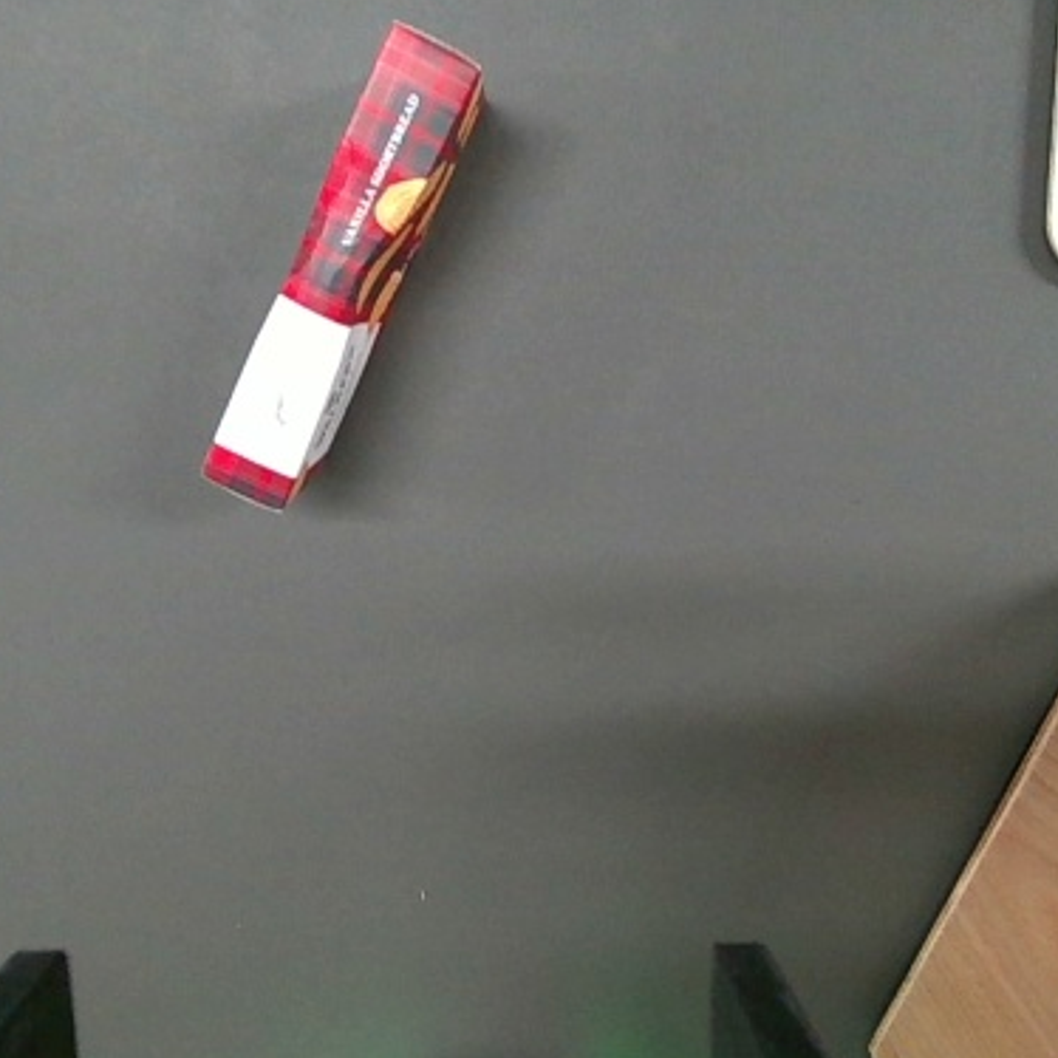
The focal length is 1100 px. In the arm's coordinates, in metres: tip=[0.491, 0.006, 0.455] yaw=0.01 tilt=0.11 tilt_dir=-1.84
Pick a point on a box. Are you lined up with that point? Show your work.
Box: pixel (386, 185)
Spot straight below the gripper: (464, 473)
Gap right in the image ≈ -0.030 m
Gap up in the image ≈ 0.140 m
Image right, in the arm's axes = (cos(yaw), sin(yaw)) = (cos(0.01), sin(0.01)) = (1.000, 0.010)
Image up, in the arm's axes = (-sin(yaw), cos(yaw)) = (-0.010, 1.000)
Move = gap right * image right + gap up * image up = -0.030 * (1.000, 0.010) + 0.140 * (-0.010, 1.000) = (-0.031, 0.140) m
Goal = tip + move = (0.491, 0.006) + (-0.031, 0.140) = (0.460, 0.146) m
Length of the move = sqrt((-0.031)^2 + 0.140^2) = 0.143 m
Lined up (within 0.02 m)? 0.143 >= 0.02, so no
